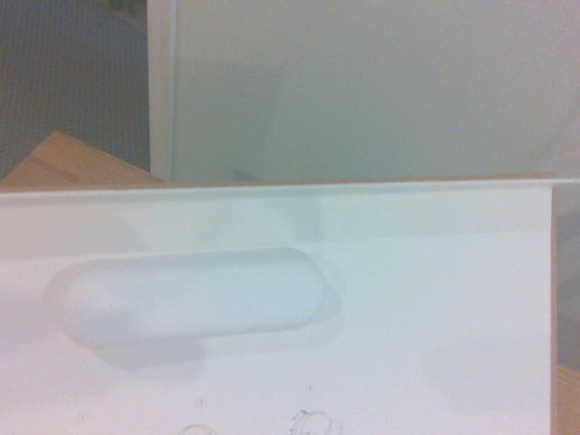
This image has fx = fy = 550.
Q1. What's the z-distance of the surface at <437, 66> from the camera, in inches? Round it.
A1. 27 in

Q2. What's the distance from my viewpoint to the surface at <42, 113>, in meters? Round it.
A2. 1.62 m

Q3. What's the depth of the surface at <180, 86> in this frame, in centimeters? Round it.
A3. 89 cm

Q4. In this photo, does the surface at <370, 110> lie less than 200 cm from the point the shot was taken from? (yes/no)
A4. Yes

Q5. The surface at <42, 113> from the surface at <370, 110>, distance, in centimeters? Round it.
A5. 120 cm

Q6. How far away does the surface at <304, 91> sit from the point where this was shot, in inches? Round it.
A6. 32 in

